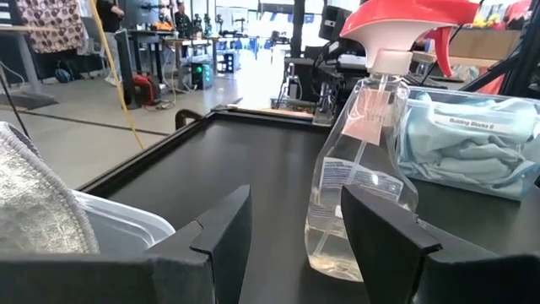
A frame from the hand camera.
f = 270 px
Between the point at (128, 78) and the point at (40, 236), the one more in the foreground is the point at (40, 236).
The distance between the lens and the point at (499, 81) is 628 mm.
Between the point at (94, 96) and the point at (374, 62), the object deeper in the scene is the point at (94, 96).
The camera's distance to the point at (228, 166) is greater than its distance to the point at (388, 65) by 307 mm.
The distance separating the point at (228, 166) and the point at (374, 62) is roughly 357 mm.
Measured point to point, the point at (499, 81) and the point at (128, 78) are 4302 mm apart.
The actual distance between the point at (40, 236) and the point at (388, 65) is close to 239 mm.
